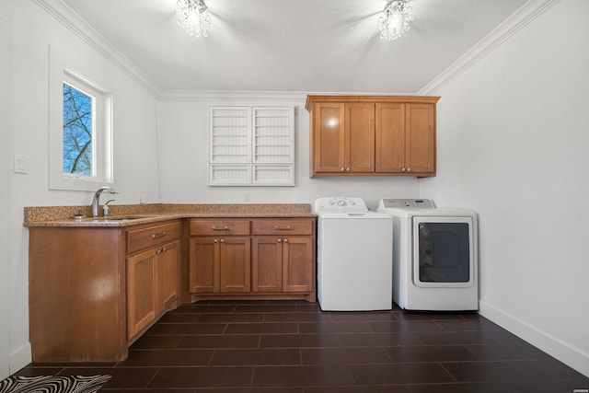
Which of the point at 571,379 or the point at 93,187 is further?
the point at 93,187

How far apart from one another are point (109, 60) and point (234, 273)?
7.55 feet

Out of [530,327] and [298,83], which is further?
[298,83]

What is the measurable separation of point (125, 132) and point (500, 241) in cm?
356

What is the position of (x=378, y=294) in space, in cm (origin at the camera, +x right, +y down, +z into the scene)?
(79, 91, 249)

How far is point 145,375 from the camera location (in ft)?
5.19

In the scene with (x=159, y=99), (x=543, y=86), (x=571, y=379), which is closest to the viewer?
(x=571, y=379)

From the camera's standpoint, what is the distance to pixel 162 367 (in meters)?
1.65

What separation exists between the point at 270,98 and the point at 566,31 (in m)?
2.62

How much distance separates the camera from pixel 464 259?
240cm

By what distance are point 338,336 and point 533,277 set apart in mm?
1457

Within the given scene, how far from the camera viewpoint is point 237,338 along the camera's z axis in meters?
2.00

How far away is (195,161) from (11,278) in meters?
2.05

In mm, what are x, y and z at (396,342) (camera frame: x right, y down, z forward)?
(741, 1066, 1931)

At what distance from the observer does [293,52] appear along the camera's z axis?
2.41m

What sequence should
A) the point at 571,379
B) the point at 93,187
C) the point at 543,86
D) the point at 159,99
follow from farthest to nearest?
the point at 159,99, the point at 93,187, the point at 543,86, the point at 571,379

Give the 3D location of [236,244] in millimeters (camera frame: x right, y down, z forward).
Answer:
(-589, 490, 2717)

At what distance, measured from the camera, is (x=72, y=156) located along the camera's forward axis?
83.1 inches

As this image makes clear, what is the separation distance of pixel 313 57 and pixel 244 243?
193 cm

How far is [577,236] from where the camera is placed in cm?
161

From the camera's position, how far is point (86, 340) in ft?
5.50

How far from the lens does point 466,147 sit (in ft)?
8.50

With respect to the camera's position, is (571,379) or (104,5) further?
(104,5)
